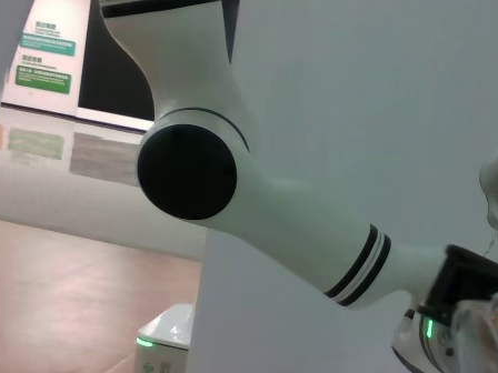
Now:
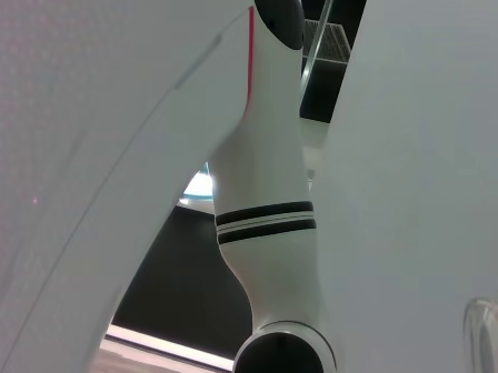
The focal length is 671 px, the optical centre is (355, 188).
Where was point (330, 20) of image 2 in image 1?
out of view
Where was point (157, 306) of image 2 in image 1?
[125, 87]
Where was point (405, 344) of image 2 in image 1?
[370, 109]
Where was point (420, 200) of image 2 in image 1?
out of view
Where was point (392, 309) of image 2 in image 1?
[354, 73]
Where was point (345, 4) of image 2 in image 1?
out of view
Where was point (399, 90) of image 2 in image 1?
out of view
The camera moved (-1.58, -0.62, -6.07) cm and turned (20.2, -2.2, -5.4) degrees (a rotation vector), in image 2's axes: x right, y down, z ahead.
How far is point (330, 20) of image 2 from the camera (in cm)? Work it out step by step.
In image 1: out of view, so can't triangulate
Estimated depth ≈ 429.3 cm
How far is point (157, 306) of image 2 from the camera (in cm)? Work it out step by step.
In image 1: (125, 87)
Lens distortion: small
With the camera's turn undone = (125, 87) rotated by (-20.2, 2.2, 5.4) degrees = (152, 306)
Shift in x = 152 − 157 = -5 px, too small to triangulate
Estimated depth ≈ 581.5 cm
